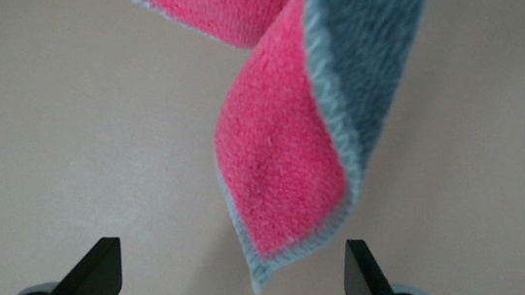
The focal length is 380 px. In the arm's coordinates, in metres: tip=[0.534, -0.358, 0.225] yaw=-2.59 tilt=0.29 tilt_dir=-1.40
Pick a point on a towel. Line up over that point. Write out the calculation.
Towel: pixel (286, 61)
Going straight down, the gripper lands at: (234, 247)
Error right in the picture ≈ 0.012 m
Error up in the picture ≈ 0.062 m
Picture right, in the arm's axes = (cos(yaw), sin(yaw)) = (cos(-2.59), sin(-2.59)) = (-0.852, -0.524)
Picture up, in the arm's axes = (-sin(yaw), cos(yaw)) = (0.524, -0.852)
Move = error right * picture right + error up * picture up = 0.012 * (-0.852, -0.524) + 0.062 * (0.524, -0.852) = (0.022, -0.059) m
Goal = tip + move = (0.534, -0.358) + (0.022, -0.059) = (0.556, -0.417) m
Length of the move = sqrt(0.022^2 + (-0.059)^2) = 0.063 m
Lined up to begin with (within 0.02 m)? 0.063 >= 0.02, so no
